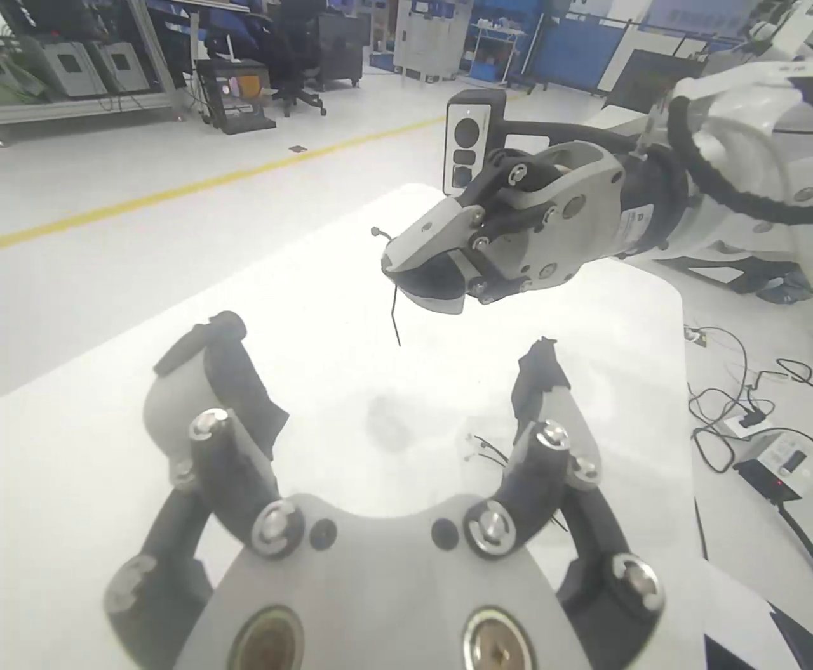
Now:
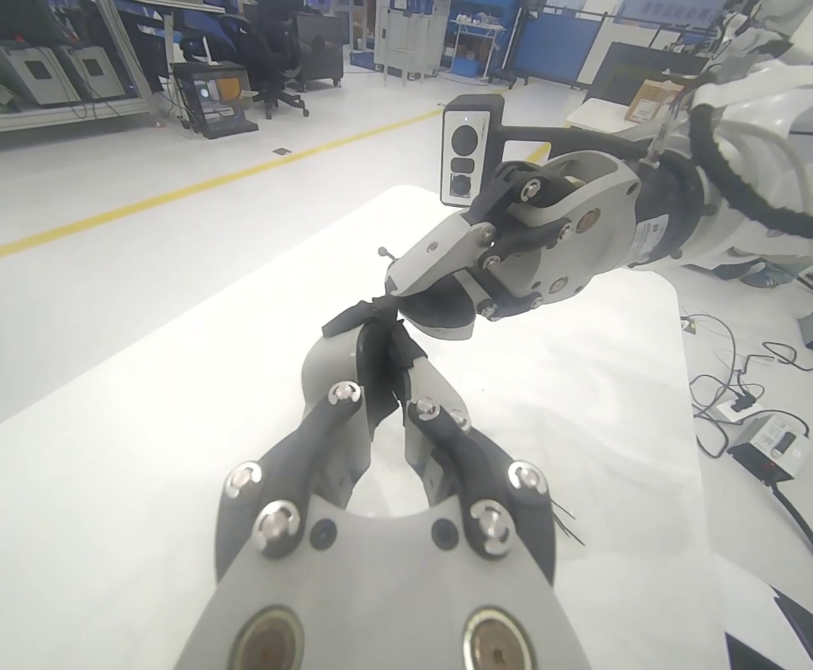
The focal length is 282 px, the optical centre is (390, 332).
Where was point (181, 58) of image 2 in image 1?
[205, 55]
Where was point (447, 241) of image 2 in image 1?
[440, 222]
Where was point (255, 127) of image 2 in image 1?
[273, 124]
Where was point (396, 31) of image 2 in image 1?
[416, 34]
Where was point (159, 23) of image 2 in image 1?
[185, 20]
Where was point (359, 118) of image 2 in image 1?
[375, 119]
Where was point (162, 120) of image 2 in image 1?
[184, 115]
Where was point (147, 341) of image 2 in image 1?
[160, 318]
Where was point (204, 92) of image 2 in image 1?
[226, 89]
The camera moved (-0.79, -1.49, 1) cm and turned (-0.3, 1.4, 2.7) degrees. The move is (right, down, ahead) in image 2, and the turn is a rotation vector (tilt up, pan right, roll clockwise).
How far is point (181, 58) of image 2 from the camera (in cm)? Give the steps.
Match in image 1: (205, 55)
Lens distortion: small
With the camera's turn undone = (205, 55) rotated by (0.3, -1.4, -2.7) degrees = (181, 57)
Parallax in y = 57 - 58 = -1 px, too small to triangulate
Depth by eye ≈ 217.4 cm
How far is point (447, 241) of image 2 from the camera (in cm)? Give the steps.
Match in image 1: (440, 222)
Lens distortion: small
With the camera's turn undone = (440, 222) rotated by (0.3, -1.4, -2.7) degrees = (428, 219)
Parallax in y = 219 - 241 = -22 px
Pixels from centre = 219 - 332 = -113 px
Depth = (focal length · move down - pixels from centre · move ahead) / parallax = (282 · (-1.49) - (-113) · 1) / (-22) = (-420.18 - (-113)) / (-22) = -307.18 / (-22) = 14.0 cm
